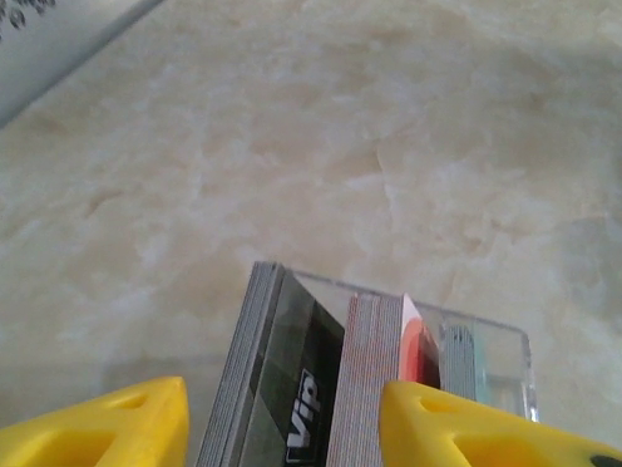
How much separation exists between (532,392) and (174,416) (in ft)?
0.625

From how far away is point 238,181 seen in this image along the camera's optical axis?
30.8 cm

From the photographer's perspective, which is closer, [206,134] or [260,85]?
[206,134]

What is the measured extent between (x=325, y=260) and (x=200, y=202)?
8.6 centimetres

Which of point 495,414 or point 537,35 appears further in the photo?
point 537,35

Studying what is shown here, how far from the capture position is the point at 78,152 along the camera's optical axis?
324 mm

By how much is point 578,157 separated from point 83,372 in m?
0.318

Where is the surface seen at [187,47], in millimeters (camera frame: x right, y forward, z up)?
(-105, 409, 158)

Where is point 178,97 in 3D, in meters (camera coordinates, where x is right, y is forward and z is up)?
(-0.100, 0.364, 0.102)

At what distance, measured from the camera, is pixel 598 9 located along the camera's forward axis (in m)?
0.453

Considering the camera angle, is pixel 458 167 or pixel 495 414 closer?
pixel 495 414

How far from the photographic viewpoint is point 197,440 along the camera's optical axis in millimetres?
208

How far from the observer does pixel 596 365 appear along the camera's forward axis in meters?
0.235

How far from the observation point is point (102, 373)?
8.91 inches

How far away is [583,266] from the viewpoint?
0.271 m

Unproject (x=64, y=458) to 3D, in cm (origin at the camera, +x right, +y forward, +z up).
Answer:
(-3.6, 7.1, -3.3)

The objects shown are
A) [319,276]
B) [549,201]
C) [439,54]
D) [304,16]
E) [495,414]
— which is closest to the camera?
[495,414]

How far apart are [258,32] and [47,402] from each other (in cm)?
33.5

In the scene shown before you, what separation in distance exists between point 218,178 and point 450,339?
18.4cm

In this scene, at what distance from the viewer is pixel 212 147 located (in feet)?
1.076

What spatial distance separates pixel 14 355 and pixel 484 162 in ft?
0.953

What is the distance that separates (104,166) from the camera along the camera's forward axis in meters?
0.315

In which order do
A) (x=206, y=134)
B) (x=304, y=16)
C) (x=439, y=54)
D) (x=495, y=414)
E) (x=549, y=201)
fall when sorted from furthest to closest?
(x=304, y=16) → (x=439, y=54) → (x=206, y=134) → (x=549, y=201) → (x=495, y=414)
